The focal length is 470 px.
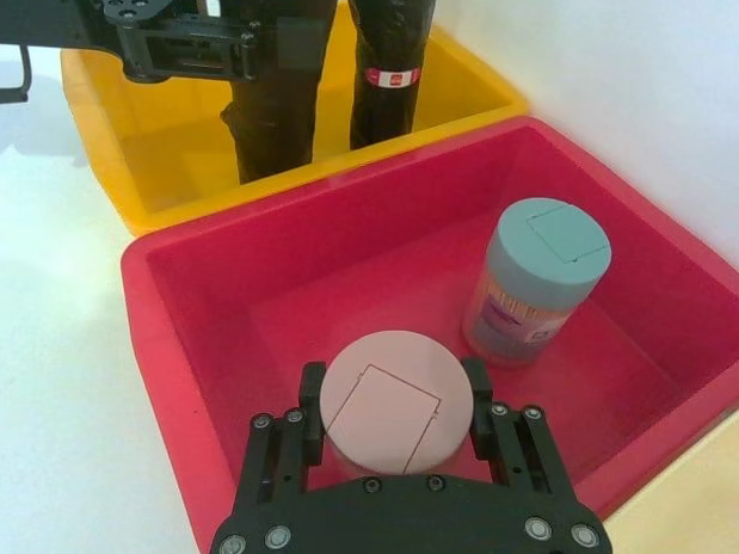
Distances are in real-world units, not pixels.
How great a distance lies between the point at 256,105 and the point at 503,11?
0.173 m

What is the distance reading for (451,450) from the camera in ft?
0.455

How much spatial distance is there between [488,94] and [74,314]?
0.917 feet

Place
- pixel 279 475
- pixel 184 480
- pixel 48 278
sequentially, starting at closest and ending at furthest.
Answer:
pixel 279 475, pixel 184 480, pixel 48 278

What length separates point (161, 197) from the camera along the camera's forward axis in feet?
1.018

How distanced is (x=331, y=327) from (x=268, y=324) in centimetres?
3.4

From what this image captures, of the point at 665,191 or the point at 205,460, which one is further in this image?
the point at 665,191

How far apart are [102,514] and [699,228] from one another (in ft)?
1.023

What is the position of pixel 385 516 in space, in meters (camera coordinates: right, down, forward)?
(0.003, 0.050, 0.098)

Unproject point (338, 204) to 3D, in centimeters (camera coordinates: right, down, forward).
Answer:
(-1.6, -3.7, 23.8)

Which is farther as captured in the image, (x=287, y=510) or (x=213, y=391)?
(x=213, y=391)

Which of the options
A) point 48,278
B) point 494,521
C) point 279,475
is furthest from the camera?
point 48,278

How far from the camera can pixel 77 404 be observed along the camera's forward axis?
0.753 feet

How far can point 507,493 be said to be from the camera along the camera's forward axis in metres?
0.101

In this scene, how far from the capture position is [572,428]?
23.1 cm

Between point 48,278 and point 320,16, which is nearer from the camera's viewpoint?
point 320,16

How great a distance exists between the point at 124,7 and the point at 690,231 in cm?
27.4

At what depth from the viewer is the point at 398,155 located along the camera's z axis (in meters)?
0.246

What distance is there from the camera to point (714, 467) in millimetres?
221

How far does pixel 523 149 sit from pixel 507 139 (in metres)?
0.017

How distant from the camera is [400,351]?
0.156m

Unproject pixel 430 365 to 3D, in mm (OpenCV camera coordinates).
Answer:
(20, 29, 153)

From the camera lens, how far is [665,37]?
0.215 meters
